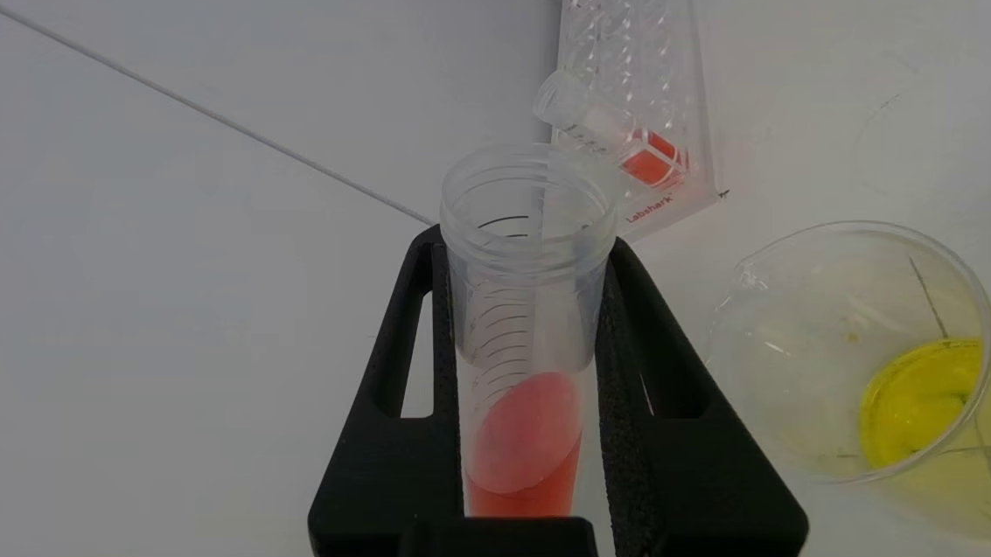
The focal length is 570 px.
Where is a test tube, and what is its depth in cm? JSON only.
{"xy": [574, 108], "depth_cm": 33.5}
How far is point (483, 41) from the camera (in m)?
0.571
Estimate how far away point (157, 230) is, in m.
0.331
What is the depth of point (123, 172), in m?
0.330
